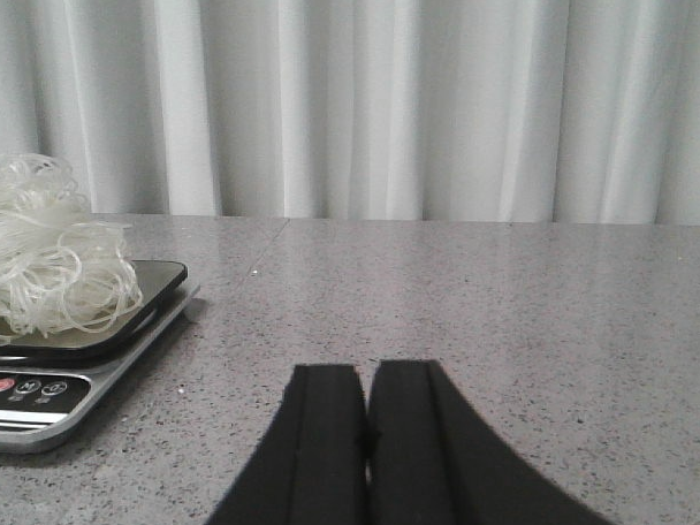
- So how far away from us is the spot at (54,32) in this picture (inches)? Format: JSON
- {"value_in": 27.3}
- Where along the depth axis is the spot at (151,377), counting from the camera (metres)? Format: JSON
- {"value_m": 0.350}
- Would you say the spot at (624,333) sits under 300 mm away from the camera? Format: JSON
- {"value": false}
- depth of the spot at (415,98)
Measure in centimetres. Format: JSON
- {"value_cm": 66.9}
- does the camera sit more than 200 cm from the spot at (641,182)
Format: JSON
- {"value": false}
